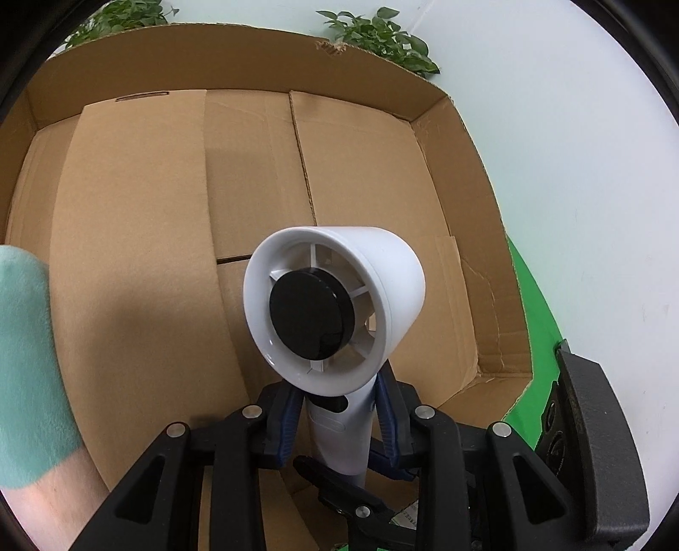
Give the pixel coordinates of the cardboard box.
<382, 178>
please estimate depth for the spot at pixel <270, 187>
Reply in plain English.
Estimated at 16.2 cm.
